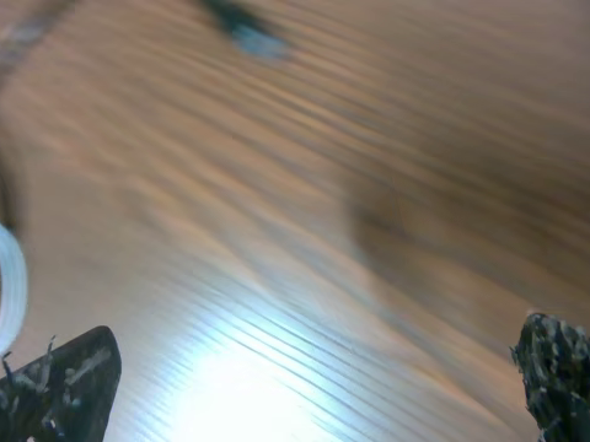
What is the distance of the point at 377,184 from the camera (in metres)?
0.18

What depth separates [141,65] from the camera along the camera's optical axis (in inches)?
8.55

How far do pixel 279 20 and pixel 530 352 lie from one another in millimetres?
180

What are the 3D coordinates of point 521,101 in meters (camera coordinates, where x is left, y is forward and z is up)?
(-0.095, 0.162, 0.050)

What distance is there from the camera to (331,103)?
0.19 metres

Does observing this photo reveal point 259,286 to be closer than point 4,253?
Yes

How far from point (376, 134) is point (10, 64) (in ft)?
0.74

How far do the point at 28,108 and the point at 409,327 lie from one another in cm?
24.4

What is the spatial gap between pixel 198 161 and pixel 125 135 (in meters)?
0.05

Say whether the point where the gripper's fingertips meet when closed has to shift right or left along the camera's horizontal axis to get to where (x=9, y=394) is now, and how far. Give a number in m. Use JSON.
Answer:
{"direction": "left", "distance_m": 0.052}

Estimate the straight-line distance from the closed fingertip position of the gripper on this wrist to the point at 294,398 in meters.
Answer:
0.10

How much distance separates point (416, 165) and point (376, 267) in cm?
4.8

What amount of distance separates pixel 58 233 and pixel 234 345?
12.0 centimetres

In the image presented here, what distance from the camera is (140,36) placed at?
0.22 metres

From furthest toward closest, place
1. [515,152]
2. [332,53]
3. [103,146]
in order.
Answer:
[103,146]
[332,53]
[515,152]

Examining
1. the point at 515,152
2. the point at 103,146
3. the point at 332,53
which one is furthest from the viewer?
the point at 103,146

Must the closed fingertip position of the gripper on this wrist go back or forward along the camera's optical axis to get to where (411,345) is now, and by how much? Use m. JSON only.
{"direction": "forward", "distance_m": 0.073}

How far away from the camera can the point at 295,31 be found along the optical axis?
19.3 cm

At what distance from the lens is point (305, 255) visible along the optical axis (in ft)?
0.60

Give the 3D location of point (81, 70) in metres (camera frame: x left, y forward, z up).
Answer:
(0.121, 0.229, 0.086)

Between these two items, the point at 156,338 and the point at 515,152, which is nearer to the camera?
the point at 515,152

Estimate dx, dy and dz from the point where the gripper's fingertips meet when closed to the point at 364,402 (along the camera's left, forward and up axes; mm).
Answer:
(-27, 77, -44)

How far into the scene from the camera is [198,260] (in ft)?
0.65

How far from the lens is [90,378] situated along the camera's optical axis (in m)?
0.09

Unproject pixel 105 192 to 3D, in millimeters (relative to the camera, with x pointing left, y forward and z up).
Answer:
(102, 218, 16)

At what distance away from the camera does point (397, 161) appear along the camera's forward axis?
0.17m
